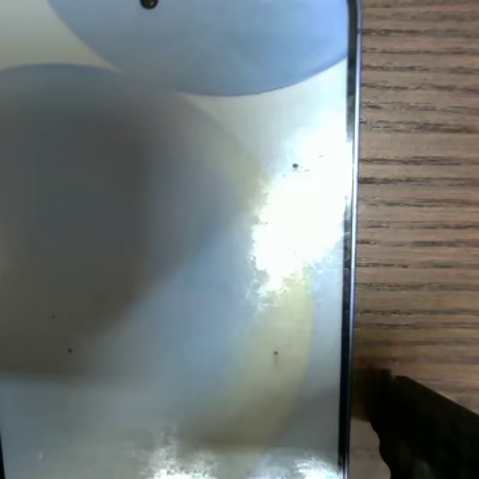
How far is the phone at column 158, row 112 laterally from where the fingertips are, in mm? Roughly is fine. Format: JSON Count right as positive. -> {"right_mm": -2}
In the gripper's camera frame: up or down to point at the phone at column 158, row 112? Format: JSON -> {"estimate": "up"}
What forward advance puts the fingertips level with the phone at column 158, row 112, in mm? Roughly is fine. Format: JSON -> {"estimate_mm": 10}
